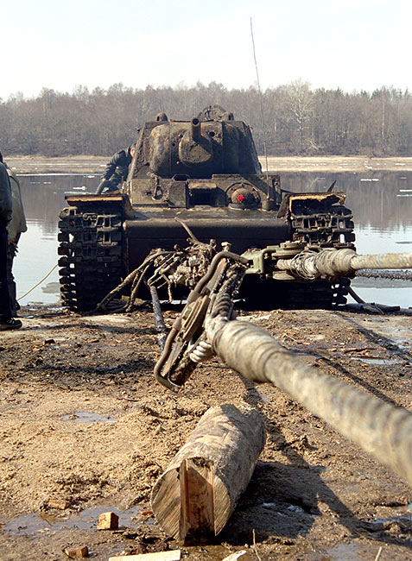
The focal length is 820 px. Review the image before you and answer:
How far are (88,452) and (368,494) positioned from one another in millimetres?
1565

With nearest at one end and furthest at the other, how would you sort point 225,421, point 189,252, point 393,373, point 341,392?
point 341,392 < point 225,421 < point 393,373 < point 189,252

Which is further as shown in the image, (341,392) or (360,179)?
(360,179)

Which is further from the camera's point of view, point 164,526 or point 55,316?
point 55,316

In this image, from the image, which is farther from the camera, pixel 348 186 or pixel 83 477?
pixel 348 186

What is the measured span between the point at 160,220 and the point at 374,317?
2.96m

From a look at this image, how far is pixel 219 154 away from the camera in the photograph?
12727 mm

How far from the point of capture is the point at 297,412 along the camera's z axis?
5.60 meters

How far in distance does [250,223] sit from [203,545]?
710 cm

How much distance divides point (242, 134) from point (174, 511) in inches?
397

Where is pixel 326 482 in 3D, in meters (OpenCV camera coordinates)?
(0.63, 1.06, 4.32)

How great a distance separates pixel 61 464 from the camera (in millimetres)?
4445

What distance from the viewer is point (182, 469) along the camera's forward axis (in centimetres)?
370

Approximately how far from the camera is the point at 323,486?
4246mm

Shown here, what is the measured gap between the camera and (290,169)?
47906 mm

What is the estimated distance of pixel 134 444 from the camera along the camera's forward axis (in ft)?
15.6

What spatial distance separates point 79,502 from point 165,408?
151 centimetres

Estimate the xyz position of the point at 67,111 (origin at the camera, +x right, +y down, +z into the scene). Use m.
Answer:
(-12.32, -15.06, 72.94)

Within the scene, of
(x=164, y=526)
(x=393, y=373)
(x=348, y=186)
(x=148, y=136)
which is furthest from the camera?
(x=348, y=186)

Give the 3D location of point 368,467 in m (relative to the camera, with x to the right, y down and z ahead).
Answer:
(0.91, 1.05, 4.59)

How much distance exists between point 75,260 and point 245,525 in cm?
716

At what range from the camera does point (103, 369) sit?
692 cm

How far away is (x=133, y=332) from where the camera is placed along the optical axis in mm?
8641
